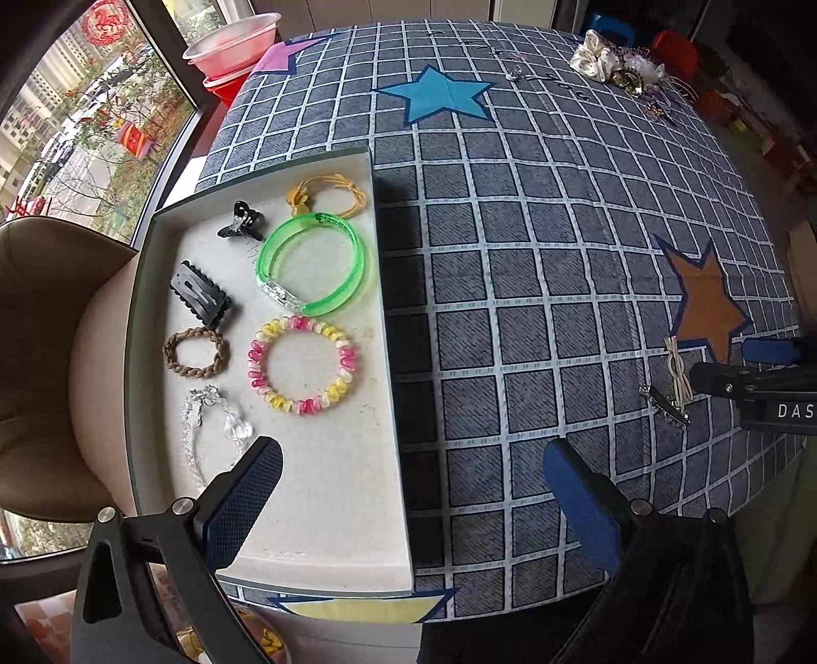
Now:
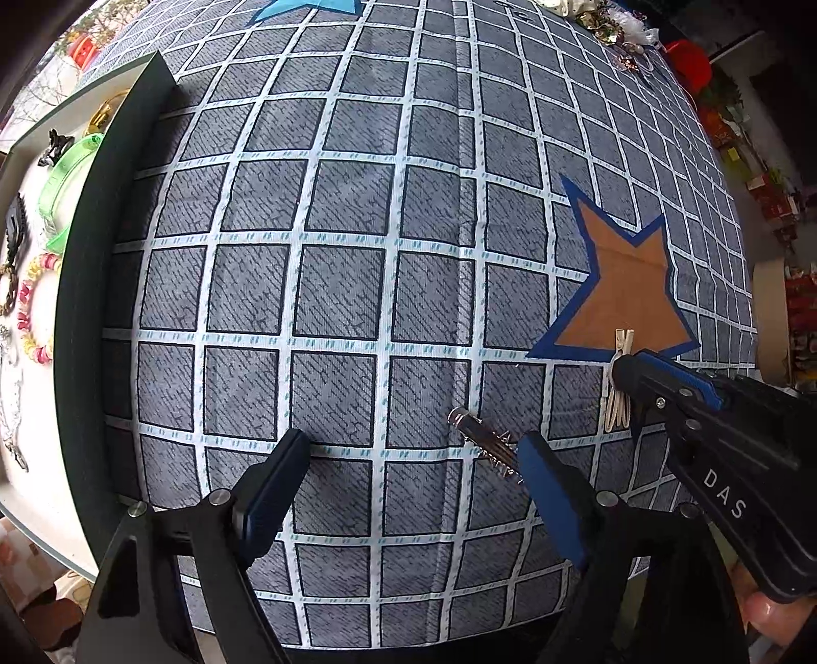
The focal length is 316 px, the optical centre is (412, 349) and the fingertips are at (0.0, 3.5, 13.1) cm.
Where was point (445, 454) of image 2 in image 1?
[641, 413]
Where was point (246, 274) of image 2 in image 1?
[521, 325]
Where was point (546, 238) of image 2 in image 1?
[658, 279]
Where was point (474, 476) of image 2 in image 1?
[655, 425]
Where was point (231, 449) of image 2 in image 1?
[528, 439]
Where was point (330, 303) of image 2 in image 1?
[573, 336]
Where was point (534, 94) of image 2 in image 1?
[622, 175]
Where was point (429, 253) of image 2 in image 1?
[611, 301]
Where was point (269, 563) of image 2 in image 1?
[546, 521]
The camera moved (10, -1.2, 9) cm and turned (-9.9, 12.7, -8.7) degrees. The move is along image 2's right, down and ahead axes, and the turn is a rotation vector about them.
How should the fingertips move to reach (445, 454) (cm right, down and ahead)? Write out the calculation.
Match in image 1: (641, 413)
Lens distortion: too large to triangulate
Depth ≈ 13.0 cm
Right of the camera ≈ 1.5 cm
Down from the camera ≈ 4.5 cm
Offset = (right, down, depth) - fingertips = (1.5, 4.5, 13.0) - (0.0, 3.5, 13.1) = (1.5, 1.0, -0.1) cm
Between the fingers? yes
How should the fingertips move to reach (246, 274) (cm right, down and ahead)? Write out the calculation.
Match in image 1: (521, 325)
Lens distortion: too large to triangulate
Depth ≈ 11.5 cm
Right of the camera ≈ -6.8 cm
Down from the camera ≈ -3.1 cm
Offset = (right, down, depth) - fingertips = (-6.8, -3.1, 11.5) - (0.0, 3.5, 13.1) = (-6.8, -6.6, -1.6) cm
Between the fingers? no
